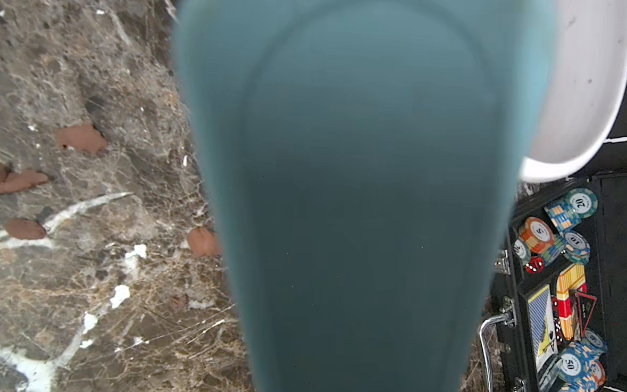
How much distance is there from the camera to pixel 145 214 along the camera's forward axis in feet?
0.753

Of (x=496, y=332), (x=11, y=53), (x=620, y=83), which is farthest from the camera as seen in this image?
(x=496, y=332)

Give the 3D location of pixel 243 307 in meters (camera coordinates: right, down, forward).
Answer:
(-0.013, 0.021, 0.072)

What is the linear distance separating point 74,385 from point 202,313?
0.073 metres

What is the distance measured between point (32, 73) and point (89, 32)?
1.39 inches

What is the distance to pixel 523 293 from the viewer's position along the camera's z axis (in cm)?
36.7

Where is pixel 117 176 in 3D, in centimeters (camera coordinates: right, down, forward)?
(-11.1, -0.9, 22.4)

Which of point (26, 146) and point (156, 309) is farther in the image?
point (156, 309)

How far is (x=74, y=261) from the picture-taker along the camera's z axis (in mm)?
212

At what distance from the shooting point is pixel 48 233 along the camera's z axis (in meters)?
0.208

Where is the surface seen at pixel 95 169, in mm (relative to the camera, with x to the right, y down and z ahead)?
(-121, -12, 219)

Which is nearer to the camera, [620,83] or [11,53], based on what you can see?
[620,83]

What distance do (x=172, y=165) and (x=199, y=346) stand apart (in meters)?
0.111

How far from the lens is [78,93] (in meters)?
0.218

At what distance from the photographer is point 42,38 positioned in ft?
0.696

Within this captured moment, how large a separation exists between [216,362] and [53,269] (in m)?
0.106

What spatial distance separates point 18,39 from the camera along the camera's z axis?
20.7 centimetres

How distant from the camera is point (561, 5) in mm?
211

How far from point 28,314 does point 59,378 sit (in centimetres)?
3.6

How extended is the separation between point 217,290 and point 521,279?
31.3cm

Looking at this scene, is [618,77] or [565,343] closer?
[618,77]

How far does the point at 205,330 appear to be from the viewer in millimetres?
242

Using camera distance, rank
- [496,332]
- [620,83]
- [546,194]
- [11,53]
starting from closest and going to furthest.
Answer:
[620,83] < [11,53] < [496,332] < [546,194]
